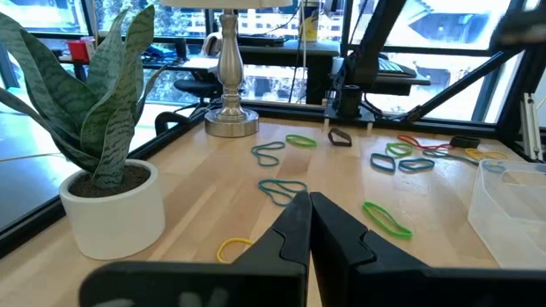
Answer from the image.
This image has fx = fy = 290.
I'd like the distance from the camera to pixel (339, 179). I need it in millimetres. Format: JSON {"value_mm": 470}
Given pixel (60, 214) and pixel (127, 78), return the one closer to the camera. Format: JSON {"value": "pixel (127, 78)"}
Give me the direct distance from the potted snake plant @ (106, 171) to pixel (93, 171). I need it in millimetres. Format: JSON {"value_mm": 11}
